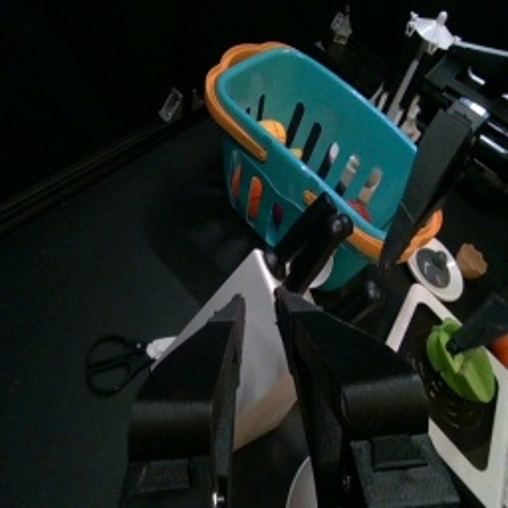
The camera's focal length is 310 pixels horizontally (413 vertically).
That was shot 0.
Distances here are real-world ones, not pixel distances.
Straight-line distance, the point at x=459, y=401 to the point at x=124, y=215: 39.5 centimetres.
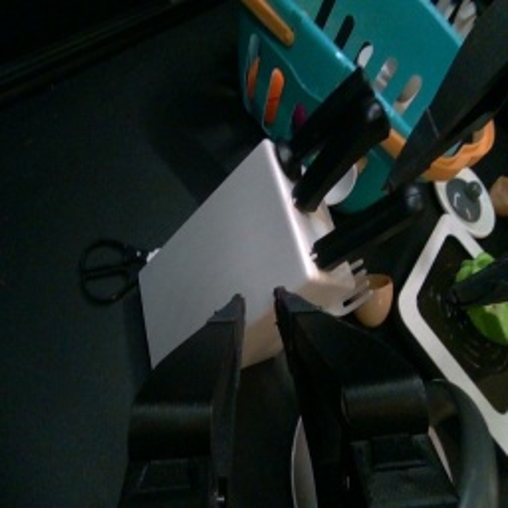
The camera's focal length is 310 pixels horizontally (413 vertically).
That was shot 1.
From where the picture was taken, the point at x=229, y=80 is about 36.1 centimetres away.
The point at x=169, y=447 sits 6.9 centimetres from the camera.
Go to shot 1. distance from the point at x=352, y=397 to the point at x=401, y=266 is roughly 30.1 centimetres
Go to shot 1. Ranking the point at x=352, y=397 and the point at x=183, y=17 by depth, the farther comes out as the point at x=183, y=17.
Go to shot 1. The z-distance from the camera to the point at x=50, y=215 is 25.0 centimetres.
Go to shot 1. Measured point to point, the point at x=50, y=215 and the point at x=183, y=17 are 24.4 centimetres apart.
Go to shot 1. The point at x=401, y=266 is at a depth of 33.8 centimetres.
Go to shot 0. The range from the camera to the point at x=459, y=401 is 32.6 centimetres.
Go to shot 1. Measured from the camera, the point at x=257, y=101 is 32.3 centimetres away.
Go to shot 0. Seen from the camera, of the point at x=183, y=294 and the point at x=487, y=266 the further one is the point at x=487, y=266.
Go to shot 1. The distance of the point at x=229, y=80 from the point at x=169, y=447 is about 34.6 centimetres.
